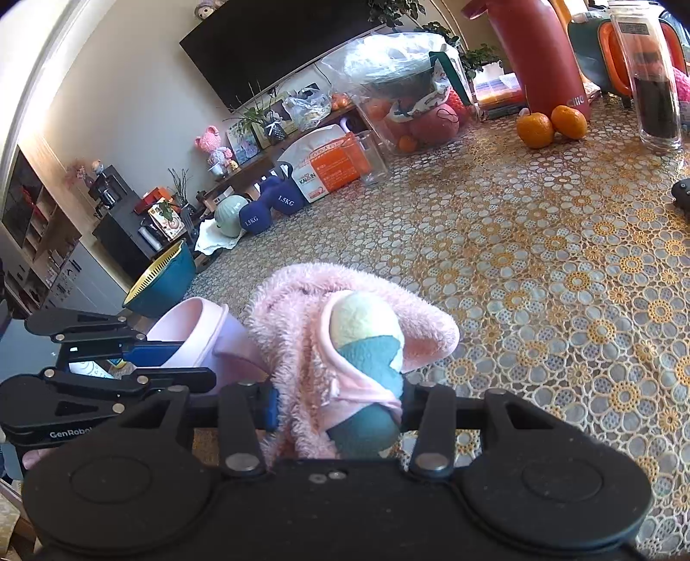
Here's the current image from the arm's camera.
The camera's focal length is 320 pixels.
Can you tell how far the spot at (x=266, y=155) is from the camera?
A. 1861 millimetres B. 1038 millimetres
Answer: A.
Tell me whether the spot at (x=136, y=148) is closer to the camera than the spot at (x=492, y=104).
A. Yes B. No
Answer: B.
ok so the spot at (x=194, y=355) and the spot at (x=134, y=389), which one is further away from the camera in this shot
A. the spot at (x=134, y=389) B. the spot at (x=194, y=355)
Answer: B.
